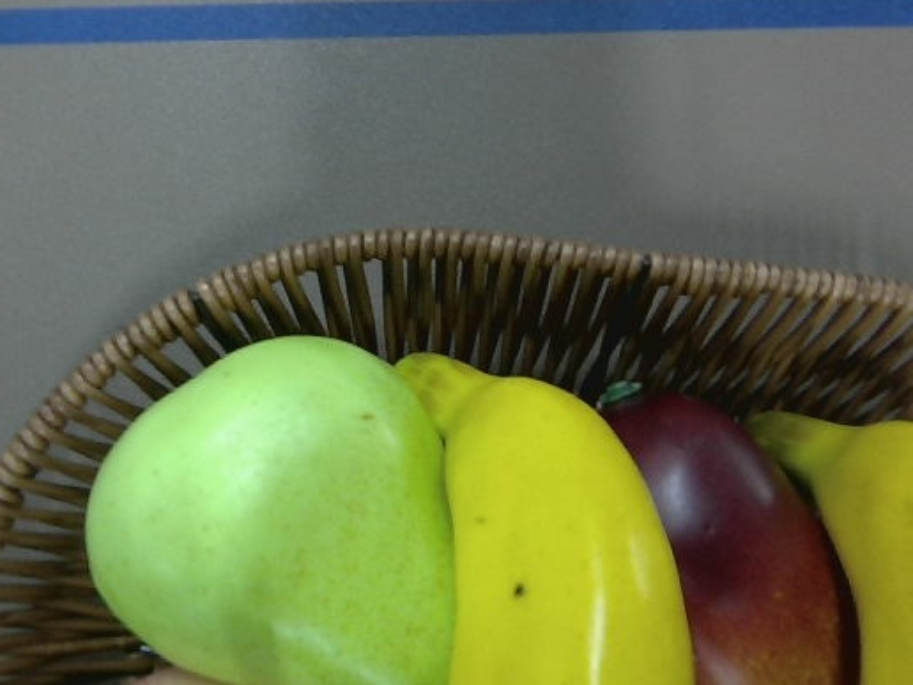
If you had to point to where the green fruit seen at (268, 519) isn't, would you point left or right of centre? Return JSON.
=> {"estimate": "right"}
If a hand at the photo's centre retreats from the green fruit seen at (268, 519), does it go right or left? Return JSON.
=> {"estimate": "right"}
